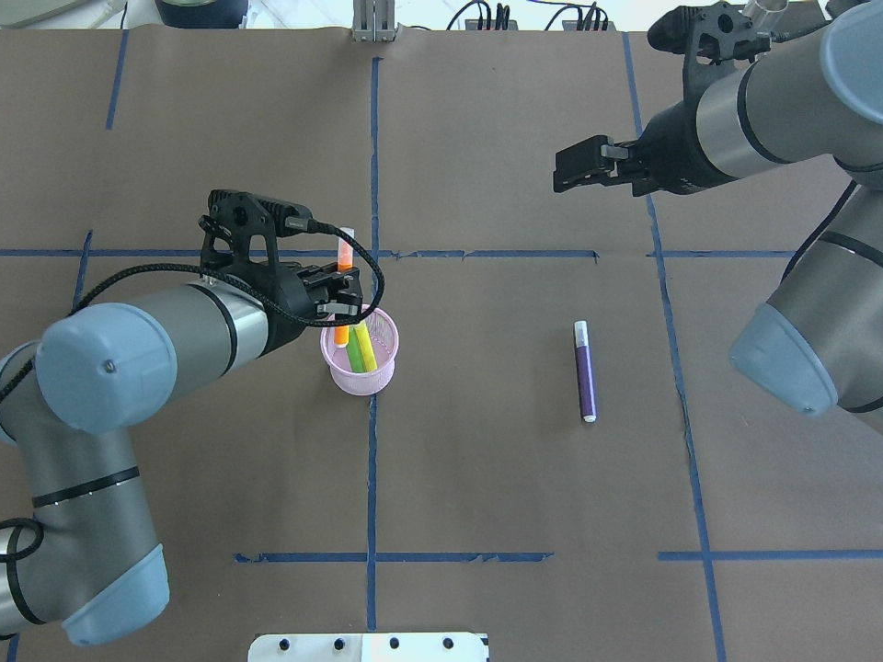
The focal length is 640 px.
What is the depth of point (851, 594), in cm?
74.9
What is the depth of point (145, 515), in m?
0.479
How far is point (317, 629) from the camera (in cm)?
72.5
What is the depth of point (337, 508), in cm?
77.5
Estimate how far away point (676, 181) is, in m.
0.515
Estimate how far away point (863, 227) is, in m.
0.416
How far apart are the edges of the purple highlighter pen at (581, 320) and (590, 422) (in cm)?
13.6
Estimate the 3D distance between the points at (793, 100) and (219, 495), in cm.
69.0
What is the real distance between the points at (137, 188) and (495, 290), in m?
0.534
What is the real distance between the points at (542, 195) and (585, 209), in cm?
6.5
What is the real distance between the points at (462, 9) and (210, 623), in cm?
105.5
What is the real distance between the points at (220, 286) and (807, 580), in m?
0.751
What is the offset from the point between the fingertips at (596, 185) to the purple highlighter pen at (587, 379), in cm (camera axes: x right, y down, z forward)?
4.5, 21.0, 17.5
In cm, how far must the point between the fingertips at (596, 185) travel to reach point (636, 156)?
11.7
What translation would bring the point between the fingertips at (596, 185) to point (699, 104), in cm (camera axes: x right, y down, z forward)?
1.7, -1.8, -18.1
